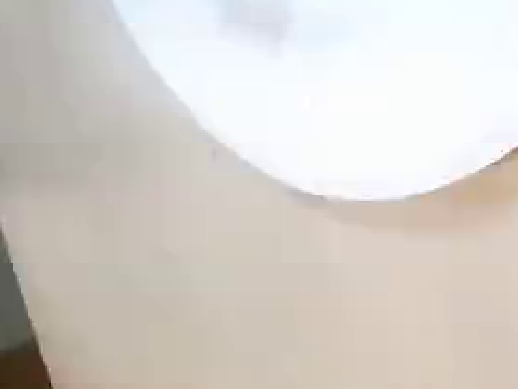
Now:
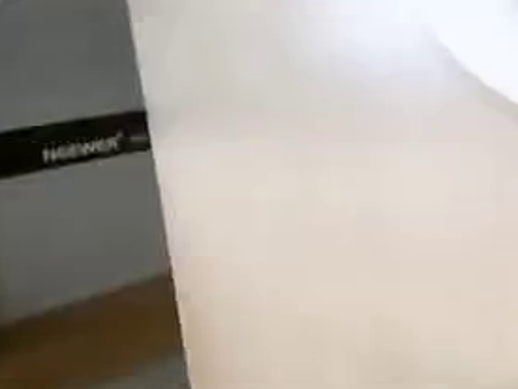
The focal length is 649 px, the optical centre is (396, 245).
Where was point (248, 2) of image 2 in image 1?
[22, 41]
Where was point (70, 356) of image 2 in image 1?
out of view
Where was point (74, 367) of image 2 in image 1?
out of view
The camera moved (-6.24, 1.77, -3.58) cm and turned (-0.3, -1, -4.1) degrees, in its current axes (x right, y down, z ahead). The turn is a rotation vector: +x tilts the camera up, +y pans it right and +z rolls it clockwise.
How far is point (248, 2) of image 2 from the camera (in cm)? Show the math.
Same point in image 1: (22, 41)
Lens distortion: small
Without the rotation = (22, 41) rotated by (0.3, 1, 4.1) degrees = (52, 14)
Parallax in x = 52 - 248 = -196 px
Pixels from centre = 52 - 396 = -344 px
Depth = (focal length * move right - pixels from centre * move ahead) / parallax = (649 * (-6.24) - (-344) * (-3.58)) / (-196) = (-4049.76 - 1231.52) / (-196) = -5281.28 / (-196) = 26.9 cm
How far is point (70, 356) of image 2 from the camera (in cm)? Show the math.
Same point in image 1: out of view, so can't triangulate
Depth by eye ≈ 80.4 cm
